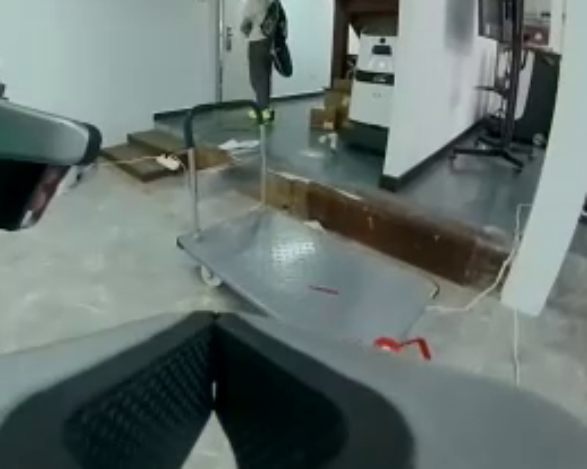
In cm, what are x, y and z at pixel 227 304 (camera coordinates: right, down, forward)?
(-29.4, 33.0, 159.4)

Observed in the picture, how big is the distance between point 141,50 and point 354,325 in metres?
3.36

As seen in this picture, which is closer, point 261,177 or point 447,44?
point 261,177

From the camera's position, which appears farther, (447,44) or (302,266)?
(447,44)

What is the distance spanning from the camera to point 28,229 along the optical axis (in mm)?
1832

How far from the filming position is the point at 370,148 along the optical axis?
279.9cm

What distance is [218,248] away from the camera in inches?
65.11

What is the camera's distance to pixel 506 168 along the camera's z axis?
2.68 m

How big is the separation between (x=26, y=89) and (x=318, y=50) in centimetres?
464.0

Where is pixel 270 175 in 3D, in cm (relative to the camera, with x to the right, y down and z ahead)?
(-15.5, -41.5, 243.8)

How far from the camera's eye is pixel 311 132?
337.3 centimetres

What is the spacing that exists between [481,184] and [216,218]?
71.59 inches

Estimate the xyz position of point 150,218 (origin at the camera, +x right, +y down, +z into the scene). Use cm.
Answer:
(-95.3, -8.1, 219.1)

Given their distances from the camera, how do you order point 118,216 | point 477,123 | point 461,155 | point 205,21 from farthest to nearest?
point 477,123 → point 205,21 → point 461,155 → point 118,216

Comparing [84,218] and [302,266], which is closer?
[302,266]

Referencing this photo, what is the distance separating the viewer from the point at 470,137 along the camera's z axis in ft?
11.36

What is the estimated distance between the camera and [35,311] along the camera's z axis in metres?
1.31

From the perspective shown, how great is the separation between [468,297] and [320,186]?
3.463 feet

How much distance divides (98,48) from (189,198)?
73.84 inches

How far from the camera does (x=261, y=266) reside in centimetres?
157.6

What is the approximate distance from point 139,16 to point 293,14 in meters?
2.65

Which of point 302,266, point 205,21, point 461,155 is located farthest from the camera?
point 205,21

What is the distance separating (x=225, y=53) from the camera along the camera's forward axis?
12.804ft
